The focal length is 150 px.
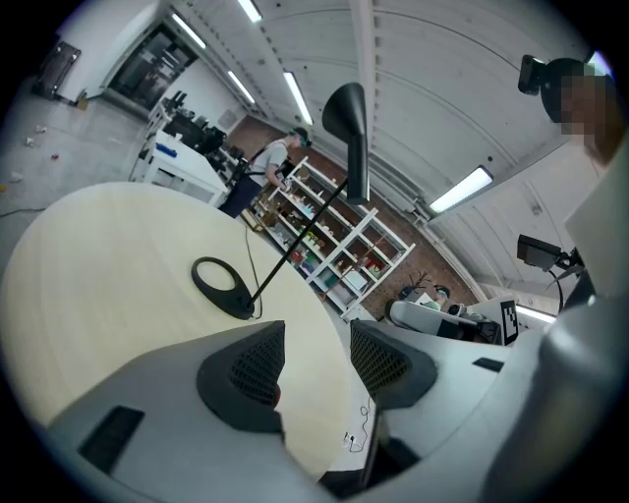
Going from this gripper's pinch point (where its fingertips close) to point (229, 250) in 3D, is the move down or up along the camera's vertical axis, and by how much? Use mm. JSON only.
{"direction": "up", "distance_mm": 56}

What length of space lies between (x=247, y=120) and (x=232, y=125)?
1.862 ft

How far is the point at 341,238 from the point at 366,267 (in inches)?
30.20

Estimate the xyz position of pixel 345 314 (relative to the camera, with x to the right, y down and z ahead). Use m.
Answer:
(0.539, 1.171, 2.561)

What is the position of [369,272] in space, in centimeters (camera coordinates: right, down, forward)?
(96.0, 39.5, 258.4)

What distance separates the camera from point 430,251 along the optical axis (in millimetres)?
2850

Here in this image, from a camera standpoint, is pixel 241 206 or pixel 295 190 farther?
pixel 295 190

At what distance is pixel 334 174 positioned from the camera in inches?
132.12

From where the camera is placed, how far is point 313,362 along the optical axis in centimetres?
34.1

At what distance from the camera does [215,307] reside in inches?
10.65

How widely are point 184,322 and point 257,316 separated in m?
0.179

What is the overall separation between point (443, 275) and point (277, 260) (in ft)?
12.326

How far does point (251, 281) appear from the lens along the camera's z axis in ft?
1.451

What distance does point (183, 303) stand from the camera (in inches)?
8.45

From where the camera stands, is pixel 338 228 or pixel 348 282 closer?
pixel 348 282

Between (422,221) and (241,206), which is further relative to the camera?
(422,221)

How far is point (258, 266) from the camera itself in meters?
0.549

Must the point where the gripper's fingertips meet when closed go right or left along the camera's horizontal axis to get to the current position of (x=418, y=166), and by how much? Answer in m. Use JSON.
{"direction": "right", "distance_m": 1.613}

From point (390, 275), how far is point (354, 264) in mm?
1193

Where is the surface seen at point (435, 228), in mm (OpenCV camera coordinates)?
(2558, -479, 2653)

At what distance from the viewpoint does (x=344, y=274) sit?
2449 millimetres

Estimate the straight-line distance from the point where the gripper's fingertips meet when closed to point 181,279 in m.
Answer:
0.325

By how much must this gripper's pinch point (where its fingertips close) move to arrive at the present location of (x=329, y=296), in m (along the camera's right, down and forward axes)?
(0.260, 0.827, 2.686)

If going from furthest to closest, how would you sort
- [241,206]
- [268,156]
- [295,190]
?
[295,190]
[241,206]
[268,156]

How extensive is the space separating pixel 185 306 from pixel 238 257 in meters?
0.287

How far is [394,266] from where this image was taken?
249.4cm

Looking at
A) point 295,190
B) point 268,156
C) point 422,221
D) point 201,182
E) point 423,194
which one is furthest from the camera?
point 295,190
